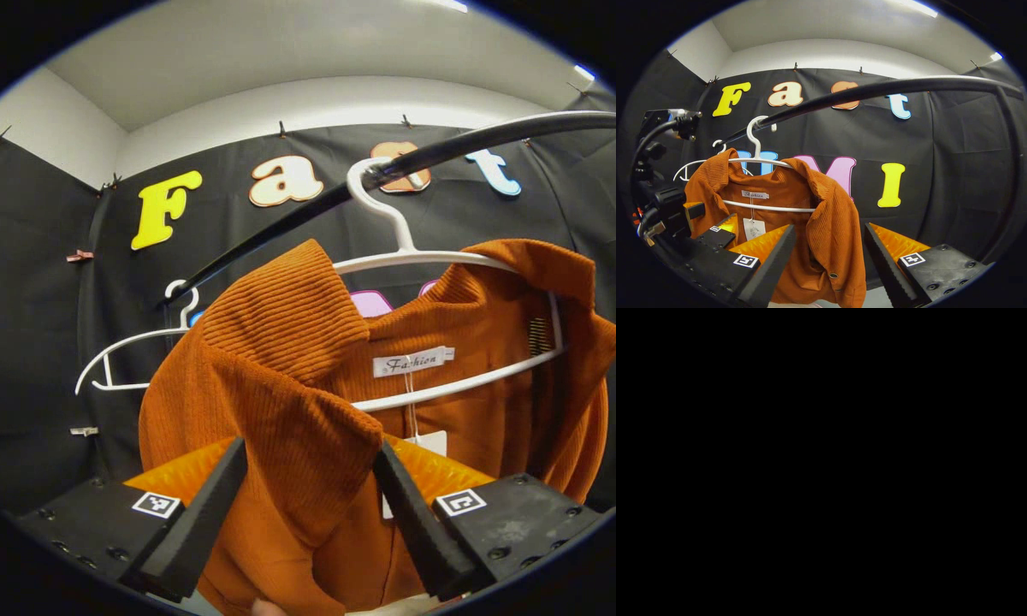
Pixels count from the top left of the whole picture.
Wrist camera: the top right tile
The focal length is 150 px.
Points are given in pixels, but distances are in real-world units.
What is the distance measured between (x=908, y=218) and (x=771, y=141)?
93.9 centimetres

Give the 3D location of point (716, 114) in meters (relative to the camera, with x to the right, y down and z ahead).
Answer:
(-0.740, -0.318, 0.781)

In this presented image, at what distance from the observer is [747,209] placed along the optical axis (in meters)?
0.240

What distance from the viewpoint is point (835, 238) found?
0.208 meters

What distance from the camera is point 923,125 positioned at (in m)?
0.839

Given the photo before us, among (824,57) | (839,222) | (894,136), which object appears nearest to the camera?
(839,222)

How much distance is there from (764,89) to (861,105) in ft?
2.160

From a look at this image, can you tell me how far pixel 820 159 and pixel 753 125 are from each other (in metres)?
0.508

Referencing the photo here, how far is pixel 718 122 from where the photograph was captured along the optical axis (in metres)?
0.780

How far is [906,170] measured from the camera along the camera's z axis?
730mm

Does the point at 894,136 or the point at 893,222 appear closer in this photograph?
the point at 893,222

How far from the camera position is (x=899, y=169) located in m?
0.724

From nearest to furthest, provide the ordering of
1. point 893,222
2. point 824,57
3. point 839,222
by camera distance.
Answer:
point 839,222
point 893,222
point 824,57

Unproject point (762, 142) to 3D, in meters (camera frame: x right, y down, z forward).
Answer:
(-0.325, -0.070, 0.749)

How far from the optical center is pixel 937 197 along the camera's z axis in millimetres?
647

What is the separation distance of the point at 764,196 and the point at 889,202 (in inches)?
26.74

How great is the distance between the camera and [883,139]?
30.96 inches

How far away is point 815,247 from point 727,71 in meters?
1.640

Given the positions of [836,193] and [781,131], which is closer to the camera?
[836,193]

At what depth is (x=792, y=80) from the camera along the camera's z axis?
2.871ft

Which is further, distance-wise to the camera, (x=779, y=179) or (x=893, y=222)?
(x=893, y=222)

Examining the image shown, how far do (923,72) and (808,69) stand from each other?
1.760 meters

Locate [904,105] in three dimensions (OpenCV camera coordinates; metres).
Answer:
(0.605, -0.413, 0.876)
